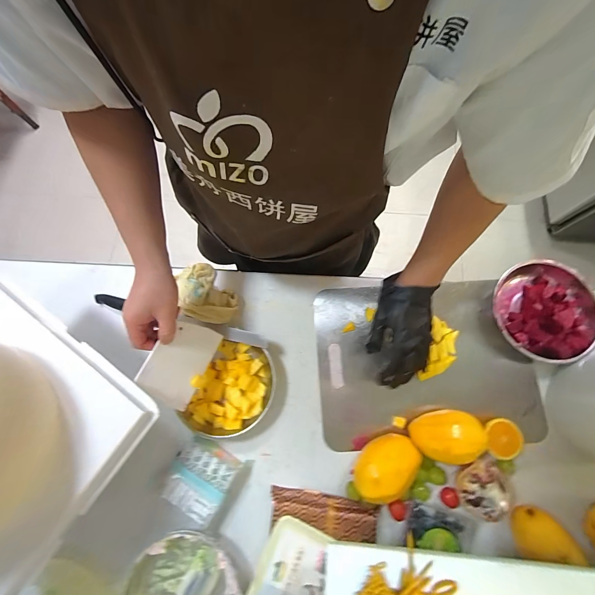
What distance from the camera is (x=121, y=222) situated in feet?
1.284

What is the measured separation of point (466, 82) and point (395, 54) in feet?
0.148

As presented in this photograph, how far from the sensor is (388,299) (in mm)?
462

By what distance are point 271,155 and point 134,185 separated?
9.12 inches

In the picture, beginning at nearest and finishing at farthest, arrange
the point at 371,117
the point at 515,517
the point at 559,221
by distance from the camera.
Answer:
the point at 371,117 < the point at 515,517 < the point at 559,221

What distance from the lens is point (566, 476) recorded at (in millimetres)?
513

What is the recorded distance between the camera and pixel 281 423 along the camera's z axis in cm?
52.0

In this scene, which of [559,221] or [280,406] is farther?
[559,221]

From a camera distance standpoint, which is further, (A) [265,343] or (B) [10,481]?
(A) [265,343]

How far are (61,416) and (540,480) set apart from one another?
2.624 ft

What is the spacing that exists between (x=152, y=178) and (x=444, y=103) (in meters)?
0.378

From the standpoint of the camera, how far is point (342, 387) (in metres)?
0.532

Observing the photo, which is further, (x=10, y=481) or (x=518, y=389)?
(x=518, y=389)

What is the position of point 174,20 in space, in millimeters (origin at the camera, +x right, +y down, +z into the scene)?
(-75, -168, 174)

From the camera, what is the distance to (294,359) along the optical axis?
1.786 ft

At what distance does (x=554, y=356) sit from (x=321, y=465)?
0.452 metres

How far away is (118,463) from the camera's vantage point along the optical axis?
14.92 inches

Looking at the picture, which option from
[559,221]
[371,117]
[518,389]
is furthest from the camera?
[559,221]

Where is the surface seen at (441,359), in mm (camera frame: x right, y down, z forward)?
(260, 111, 518)

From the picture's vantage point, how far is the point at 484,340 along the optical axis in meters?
0.550

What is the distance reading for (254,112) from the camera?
9.00 inches

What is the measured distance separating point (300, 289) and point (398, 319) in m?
0.210

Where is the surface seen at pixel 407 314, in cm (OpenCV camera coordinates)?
(17.2, 2.6, 44.8)
